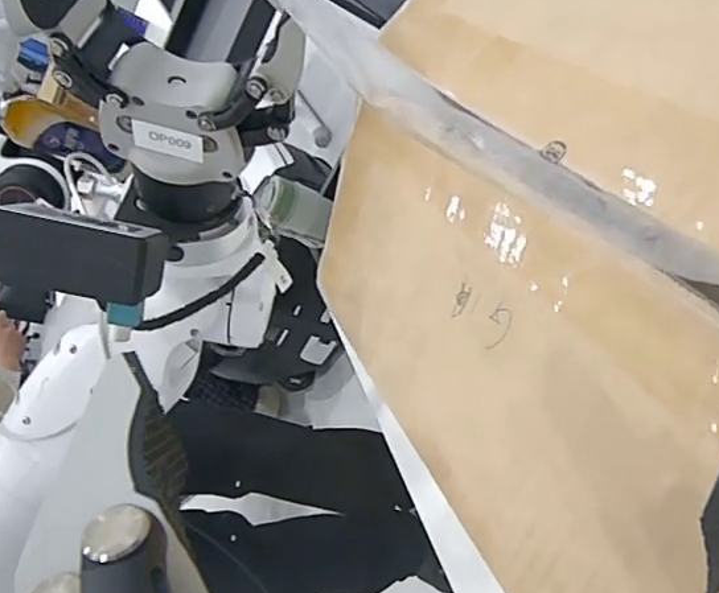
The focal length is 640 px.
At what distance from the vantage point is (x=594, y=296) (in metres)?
0.182

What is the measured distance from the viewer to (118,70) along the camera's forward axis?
33.9 centimetres

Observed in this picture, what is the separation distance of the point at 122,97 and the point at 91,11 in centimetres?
4.3

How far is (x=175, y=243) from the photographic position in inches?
15.44

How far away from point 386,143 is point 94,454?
0.229 metres

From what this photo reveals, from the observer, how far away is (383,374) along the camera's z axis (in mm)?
289

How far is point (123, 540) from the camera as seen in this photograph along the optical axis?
0.272ft

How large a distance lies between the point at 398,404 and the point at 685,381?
143mm

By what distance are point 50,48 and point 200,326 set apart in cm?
19.2

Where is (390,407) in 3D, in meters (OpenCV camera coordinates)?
(0.011, 0.053, 0.281)

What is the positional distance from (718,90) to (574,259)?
65 mm

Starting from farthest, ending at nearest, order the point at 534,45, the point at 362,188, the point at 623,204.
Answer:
the point at 362,188, the point at 534,45, the point at 623,204

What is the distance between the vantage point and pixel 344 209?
13.38 inches

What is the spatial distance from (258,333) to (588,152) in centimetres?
33.1

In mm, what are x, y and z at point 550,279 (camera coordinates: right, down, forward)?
(59, -2, 200)

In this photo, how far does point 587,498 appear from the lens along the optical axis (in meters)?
0.176

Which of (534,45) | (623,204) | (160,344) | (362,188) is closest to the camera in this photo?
(623,204)

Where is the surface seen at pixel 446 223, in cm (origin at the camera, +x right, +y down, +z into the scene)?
(3.2, -2.4, 25.6)

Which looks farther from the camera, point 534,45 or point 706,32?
point 534,45

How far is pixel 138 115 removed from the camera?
1.128 ft

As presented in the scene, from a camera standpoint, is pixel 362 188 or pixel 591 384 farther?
pixel 362 188

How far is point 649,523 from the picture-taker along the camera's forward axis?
15.6 cm

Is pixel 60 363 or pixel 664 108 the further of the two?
pixel 60 363
